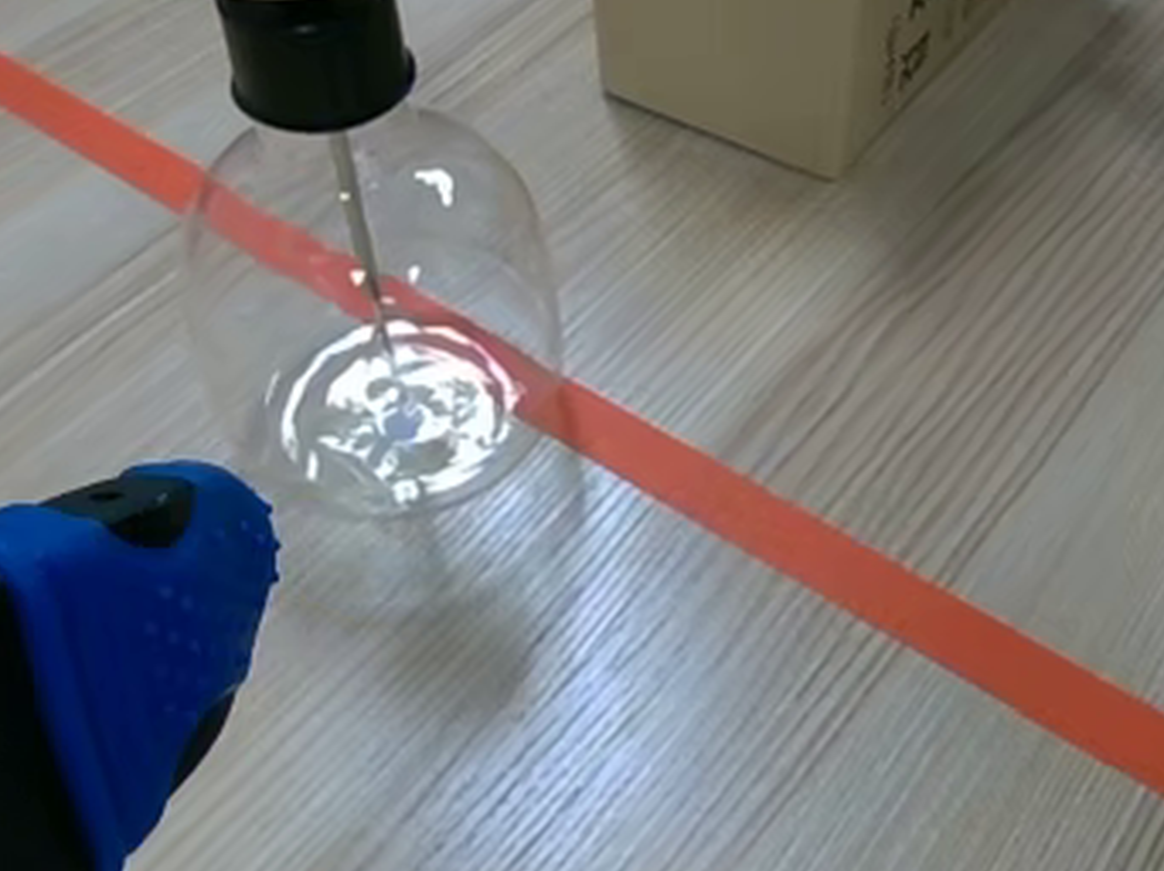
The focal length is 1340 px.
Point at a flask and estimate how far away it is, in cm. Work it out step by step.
Pixel: (359, 372)
Edges: (189, 222), (498, 153)
Span in the image = √((498 - 189)² + (222 - 153)²) = 317 px
Real span ≈ 7.5 cm
Depth = focal length · real span / span in the image = 1340 · 7.5 / 317 = 31.7 cm
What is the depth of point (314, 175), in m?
0.298
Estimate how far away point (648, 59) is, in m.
0.451
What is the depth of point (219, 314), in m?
0.314
